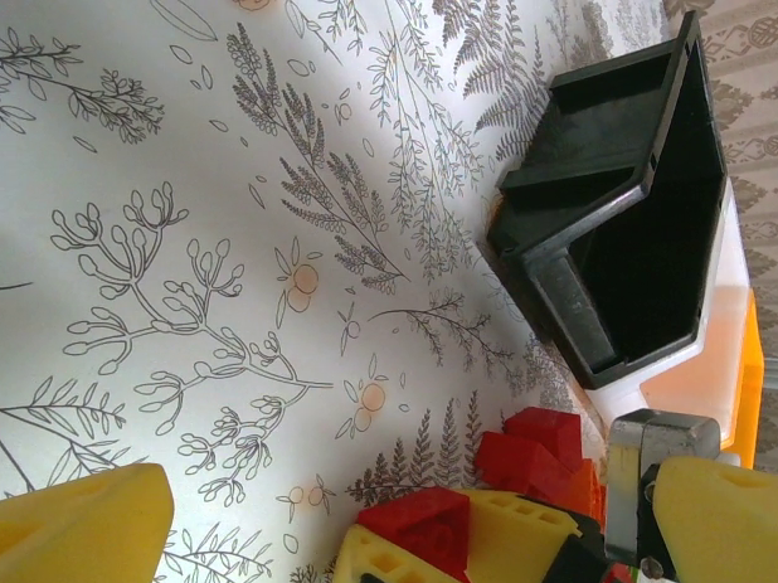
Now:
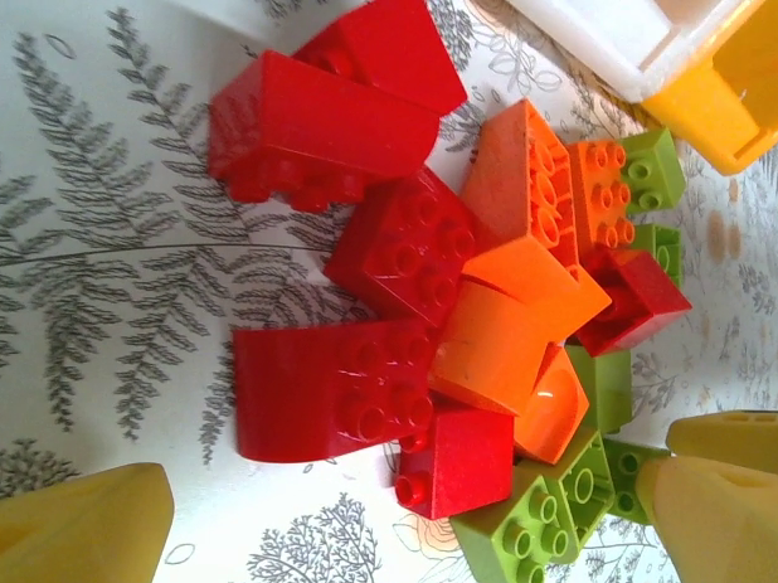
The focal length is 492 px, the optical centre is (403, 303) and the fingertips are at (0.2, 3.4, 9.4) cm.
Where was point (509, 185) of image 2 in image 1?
[585, 503]
